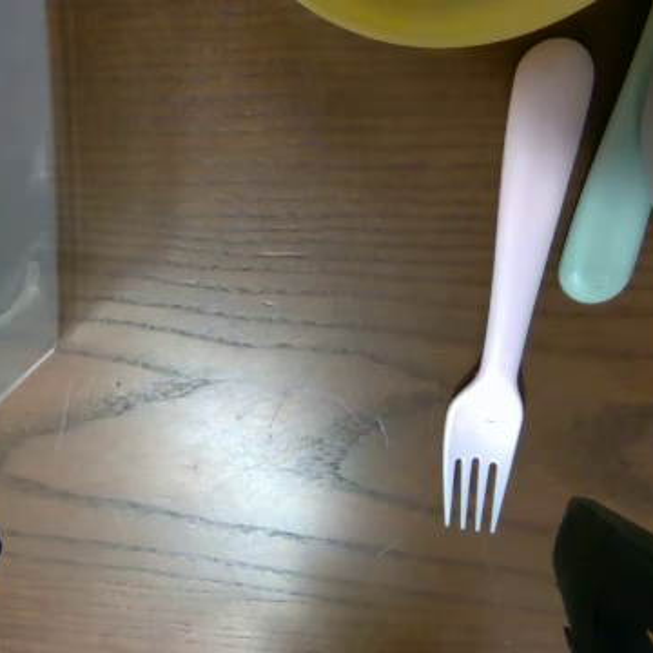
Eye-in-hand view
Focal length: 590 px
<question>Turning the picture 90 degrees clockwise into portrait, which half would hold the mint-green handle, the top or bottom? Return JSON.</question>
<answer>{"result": "bottom"}</answer>
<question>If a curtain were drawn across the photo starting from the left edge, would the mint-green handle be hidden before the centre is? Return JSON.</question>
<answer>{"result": "no"}</answer>
